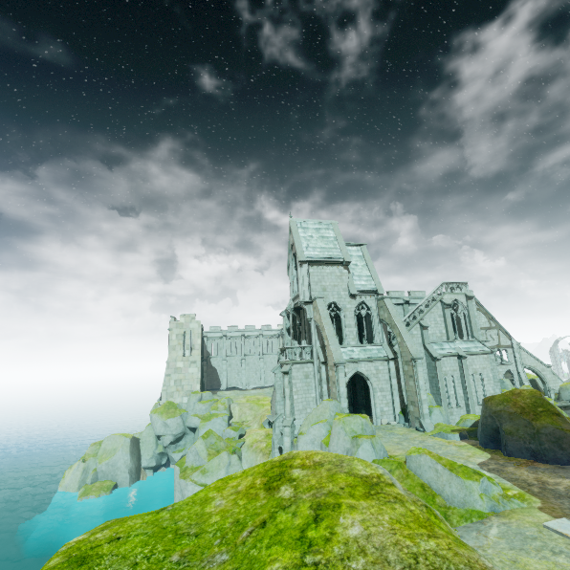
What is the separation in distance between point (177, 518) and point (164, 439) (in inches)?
1844

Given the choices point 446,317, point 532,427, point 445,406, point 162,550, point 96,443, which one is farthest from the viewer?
point 96,443

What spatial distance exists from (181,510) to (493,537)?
12800 millimetres

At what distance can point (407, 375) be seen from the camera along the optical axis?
25.9 meters

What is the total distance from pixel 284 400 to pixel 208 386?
34.4m

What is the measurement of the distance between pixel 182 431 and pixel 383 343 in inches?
1194

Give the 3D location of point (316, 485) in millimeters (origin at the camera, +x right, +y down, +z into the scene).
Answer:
(167, 1076, 1605)

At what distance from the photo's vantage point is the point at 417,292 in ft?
132

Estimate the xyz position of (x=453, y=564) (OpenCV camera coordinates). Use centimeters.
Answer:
(65, 108, 114)

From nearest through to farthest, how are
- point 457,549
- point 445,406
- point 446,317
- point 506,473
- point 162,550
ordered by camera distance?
point 457,549, point 162,550, point 506,473, point 445,406, point 446,317

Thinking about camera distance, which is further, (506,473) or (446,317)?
(446,317)

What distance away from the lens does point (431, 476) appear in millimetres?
13191

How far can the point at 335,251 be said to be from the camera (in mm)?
31527

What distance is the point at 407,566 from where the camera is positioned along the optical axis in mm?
1115

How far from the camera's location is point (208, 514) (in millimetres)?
1598

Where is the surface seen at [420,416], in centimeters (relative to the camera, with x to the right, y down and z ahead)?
(1087, 1066, 2404)

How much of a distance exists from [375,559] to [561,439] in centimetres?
2196

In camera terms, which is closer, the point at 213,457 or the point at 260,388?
the point at 213,457

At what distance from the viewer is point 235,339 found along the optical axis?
6272cm

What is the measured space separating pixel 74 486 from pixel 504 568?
45169mm

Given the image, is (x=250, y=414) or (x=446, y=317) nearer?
(x=446, y=317)

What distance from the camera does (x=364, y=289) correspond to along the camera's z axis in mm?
30713

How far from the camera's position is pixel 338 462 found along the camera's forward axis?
1818 mm
